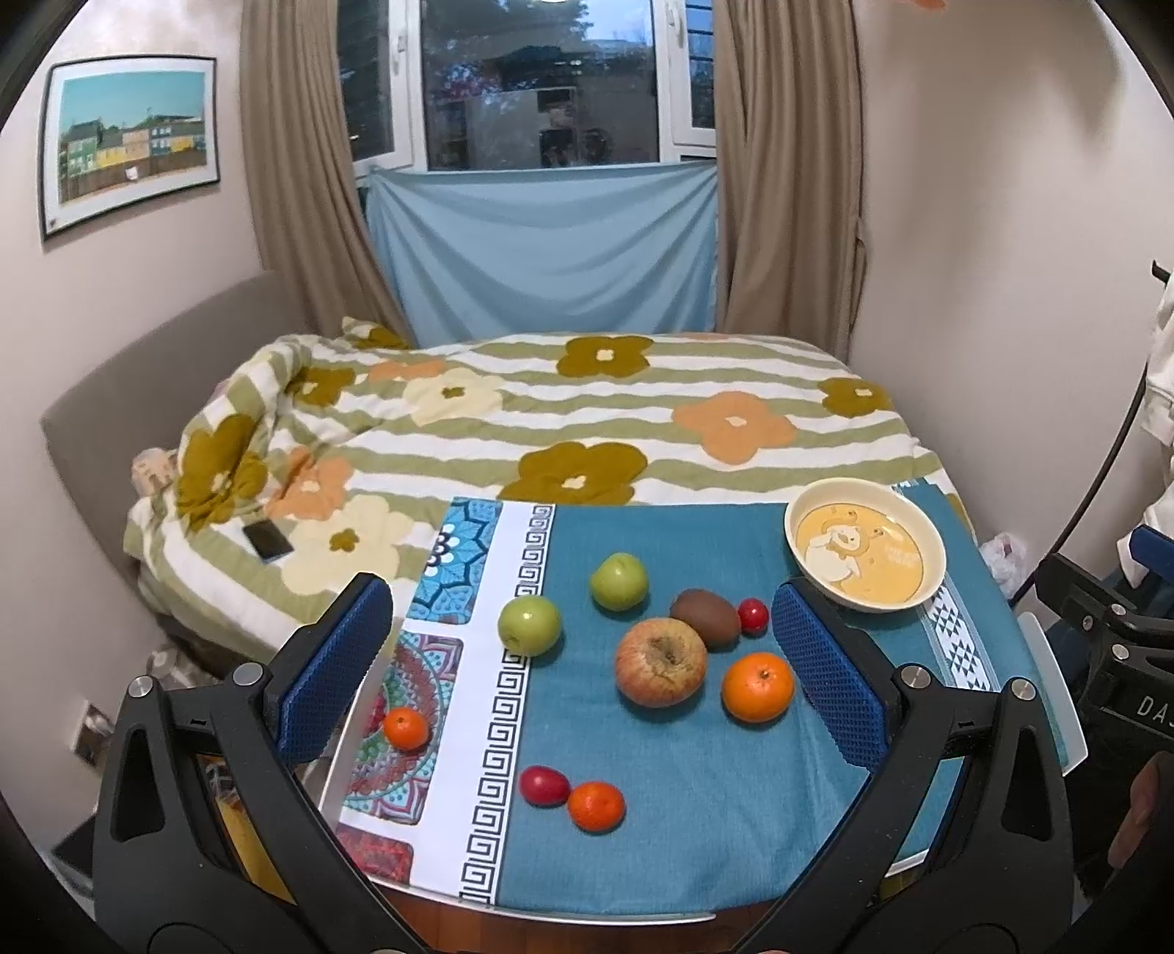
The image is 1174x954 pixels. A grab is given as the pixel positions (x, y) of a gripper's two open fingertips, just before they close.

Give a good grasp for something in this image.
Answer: [[580, 591], [657, 592]]

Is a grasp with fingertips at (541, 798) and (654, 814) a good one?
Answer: No

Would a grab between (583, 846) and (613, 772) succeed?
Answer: Yes

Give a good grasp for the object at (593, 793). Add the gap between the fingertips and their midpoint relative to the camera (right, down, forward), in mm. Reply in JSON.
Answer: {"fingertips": [[562, 845], [628, 771]], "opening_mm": 76, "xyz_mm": [9, 250, 241]}

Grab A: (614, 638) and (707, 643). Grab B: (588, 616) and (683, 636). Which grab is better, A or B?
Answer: A

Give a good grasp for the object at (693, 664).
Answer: [[602, 659], [716, 677]]

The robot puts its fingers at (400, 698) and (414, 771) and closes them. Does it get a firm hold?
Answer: Yes

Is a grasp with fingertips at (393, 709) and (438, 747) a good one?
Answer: Yes

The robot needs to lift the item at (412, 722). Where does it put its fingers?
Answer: [[386, 754], [434, 711]]

